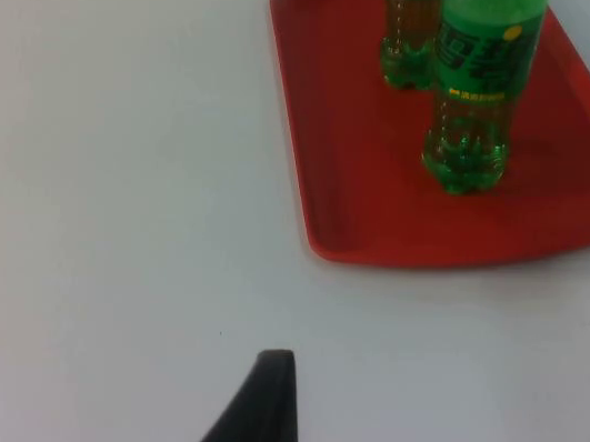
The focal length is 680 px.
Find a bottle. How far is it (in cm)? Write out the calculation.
Location: (485, 73)
Edges: (434, 55), (530, 66)
Size in pixels = √((530 − 434)² + (66 − 55)²) = 97 px
Physical size ≈ 5.9 cm
Distance = focal length × physical size / size in pixels = 680 × 5.9 / 97 = 41.4 cm
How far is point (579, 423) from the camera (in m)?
0.399
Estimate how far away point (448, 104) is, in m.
0.454
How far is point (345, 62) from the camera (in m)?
0.614
